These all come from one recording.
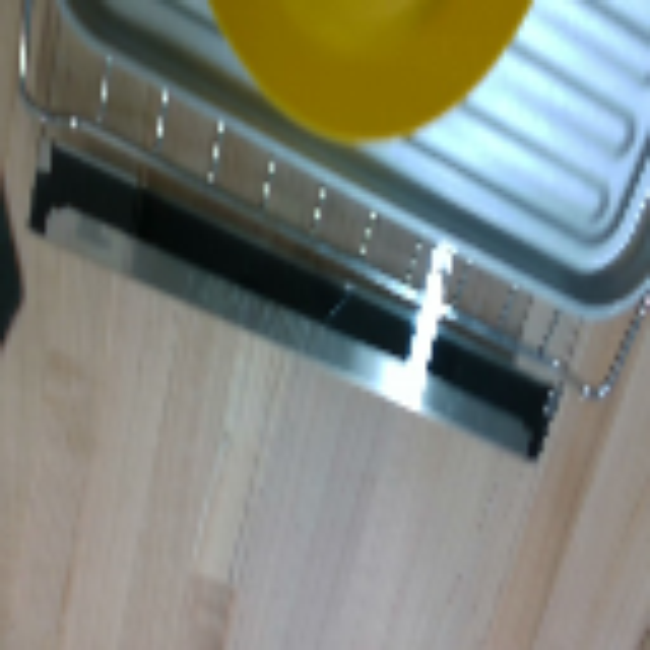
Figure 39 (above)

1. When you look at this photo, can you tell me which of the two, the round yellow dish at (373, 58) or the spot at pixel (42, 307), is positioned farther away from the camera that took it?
The spot at pixel (42, 307).
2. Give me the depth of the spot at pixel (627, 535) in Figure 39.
37.1 cm.
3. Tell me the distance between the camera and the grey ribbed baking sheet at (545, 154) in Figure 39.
25.8 cm.
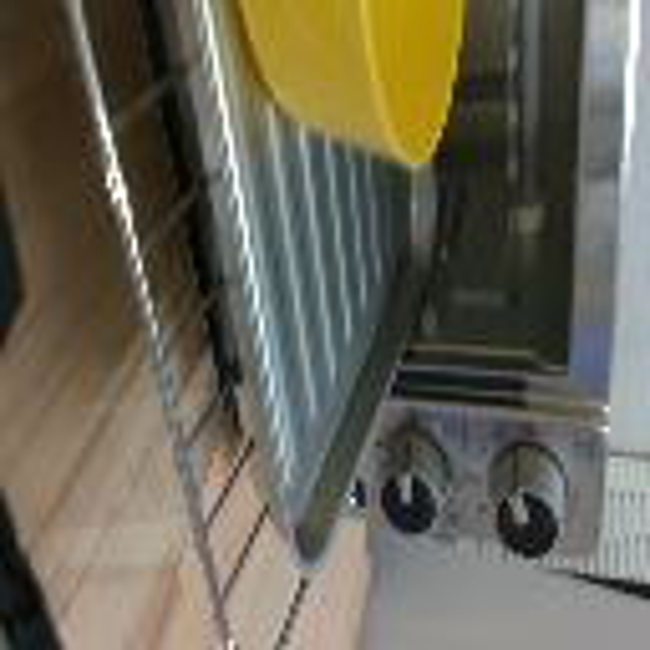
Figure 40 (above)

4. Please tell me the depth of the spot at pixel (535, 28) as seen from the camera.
36.3 cm.
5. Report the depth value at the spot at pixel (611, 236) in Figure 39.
26.9 cm.
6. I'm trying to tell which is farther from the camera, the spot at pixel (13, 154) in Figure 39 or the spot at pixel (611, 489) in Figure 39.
The spot at pixel (611, 489) in Figure 39.
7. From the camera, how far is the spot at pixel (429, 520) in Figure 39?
37.5 cm.
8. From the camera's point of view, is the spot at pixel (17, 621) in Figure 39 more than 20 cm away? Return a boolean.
True
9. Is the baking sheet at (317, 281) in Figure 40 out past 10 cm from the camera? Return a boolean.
True
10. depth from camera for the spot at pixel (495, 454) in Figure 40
32.6 cm.
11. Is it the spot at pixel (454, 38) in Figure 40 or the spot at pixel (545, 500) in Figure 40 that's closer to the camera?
The spot at pixel (454, 38) in Figure 40.
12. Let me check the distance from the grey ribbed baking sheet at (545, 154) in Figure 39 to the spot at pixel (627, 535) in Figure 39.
20.3 cm.
